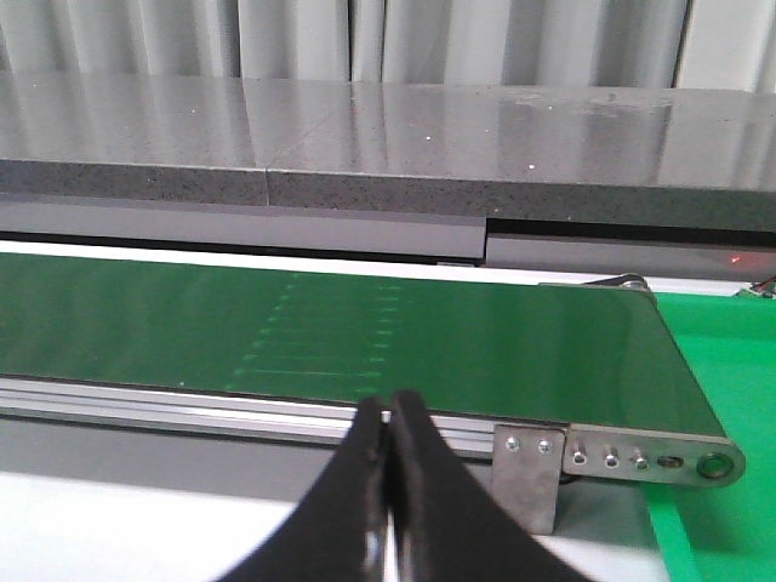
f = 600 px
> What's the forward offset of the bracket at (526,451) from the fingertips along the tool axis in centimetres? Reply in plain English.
The bracket at (526,451) is 15.2 centimetres ahead.
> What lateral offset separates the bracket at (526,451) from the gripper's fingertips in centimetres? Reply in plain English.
6.7 centimetres to the right, approximately.
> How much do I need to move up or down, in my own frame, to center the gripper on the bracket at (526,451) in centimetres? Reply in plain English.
11.6 centimetres down relative to the gripper axis.
